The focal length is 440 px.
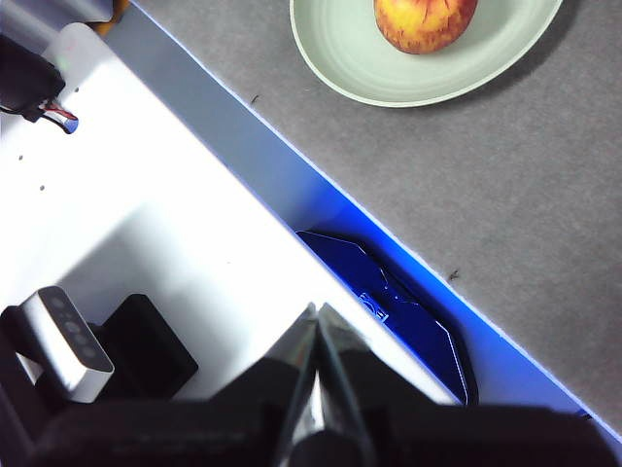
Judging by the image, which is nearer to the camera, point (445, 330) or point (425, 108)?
point (425, 108)

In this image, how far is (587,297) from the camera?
0.27 meters

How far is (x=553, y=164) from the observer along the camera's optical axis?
290mm

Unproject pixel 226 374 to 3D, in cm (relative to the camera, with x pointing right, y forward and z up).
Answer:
(-7.1, 34.0, -11.0)

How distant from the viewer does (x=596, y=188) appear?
27.9 cm

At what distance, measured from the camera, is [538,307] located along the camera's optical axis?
0.28 metres

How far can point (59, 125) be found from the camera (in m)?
0.44

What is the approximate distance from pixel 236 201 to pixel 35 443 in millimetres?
206

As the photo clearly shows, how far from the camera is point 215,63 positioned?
0.39m

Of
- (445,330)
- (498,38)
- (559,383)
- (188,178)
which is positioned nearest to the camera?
(559,383)

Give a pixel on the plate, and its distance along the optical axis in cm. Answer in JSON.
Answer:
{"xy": [341, 58], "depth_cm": 35.3}

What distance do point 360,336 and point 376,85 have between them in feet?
0.62

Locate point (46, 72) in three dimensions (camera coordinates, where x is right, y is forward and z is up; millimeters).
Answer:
(-262, 423, 154)

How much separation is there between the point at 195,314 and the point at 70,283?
0.454 feet

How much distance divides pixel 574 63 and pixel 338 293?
0.23m

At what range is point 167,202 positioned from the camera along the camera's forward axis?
0.38 metres

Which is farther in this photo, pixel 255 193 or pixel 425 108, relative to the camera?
pixel 255 193

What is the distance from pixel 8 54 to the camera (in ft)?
1.25
